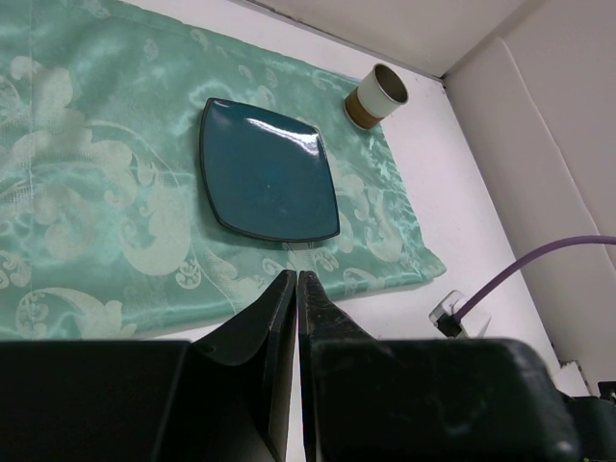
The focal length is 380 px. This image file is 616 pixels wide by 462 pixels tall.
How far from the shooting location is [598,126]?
0.72 m

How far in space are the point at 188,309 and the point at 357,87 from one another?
44.8 cm

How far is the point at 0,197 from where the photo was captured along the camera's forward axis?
0.30m

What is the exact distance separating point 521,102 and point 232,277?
0.79 metres

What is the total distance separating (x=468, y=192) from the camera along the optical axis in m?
0.79

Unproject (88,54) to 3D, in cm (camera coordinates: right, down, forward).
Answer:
(-23.1, -18.9, 38.7)

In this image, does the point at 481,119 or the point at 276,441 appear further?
the point at 481,119

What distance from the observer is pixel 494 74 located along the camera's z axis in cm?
87.8

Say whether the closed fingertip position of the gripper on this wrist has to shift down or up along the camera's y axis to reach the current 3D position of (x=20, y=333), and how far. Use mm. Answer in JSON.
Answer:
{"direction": "down", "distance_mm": 52}

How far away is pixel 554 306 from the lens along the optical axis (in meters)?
0.79

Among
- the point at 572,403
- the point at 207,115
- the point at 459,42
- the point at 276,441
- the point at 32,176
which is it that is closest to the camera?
the point at 276,441

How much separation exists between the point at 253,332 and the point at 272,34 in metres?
0.62

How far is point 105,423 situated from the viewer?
30 mm

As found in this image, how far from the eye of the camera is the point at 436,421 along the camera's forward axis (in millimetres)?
30

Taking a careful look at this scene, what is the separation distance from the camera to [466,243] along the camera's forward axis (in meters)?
0.71

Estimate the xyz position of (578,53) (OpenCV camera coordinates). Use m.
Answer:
(0.535, -0.365, 0.743)

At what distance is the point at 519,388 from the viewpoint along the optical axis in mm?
32

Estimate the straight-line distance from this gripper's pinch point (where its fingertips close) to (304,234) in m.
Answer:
0.31

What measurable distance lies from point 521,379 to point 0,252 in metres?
0.36

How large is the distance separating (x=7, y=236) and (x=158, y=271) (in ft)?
0.38

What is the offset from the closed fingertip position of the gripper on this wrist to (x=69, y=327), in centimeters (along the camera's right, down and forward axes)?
(-17.6, 5.3, 13.3)

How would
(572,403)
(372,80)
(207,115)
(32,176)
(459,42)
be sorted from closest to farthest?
(572,403) → (32,176) → (207,115) → (372,80) → (459,42)

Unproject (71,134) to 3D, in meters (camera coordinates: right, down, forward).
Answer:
(-0.223, -0.095, 0.348)

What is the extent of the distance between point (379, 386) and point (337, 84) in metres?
0.66

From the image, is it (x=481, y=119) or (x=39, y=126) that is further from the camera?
(x=481, y=119)

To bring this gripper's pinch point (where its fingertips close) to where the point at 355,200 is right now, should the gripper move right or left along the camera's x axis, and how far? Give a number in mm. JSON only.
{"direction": "right", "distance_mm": 71}

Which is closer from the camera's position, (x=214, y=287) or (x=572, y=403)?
(x=572, y=403)
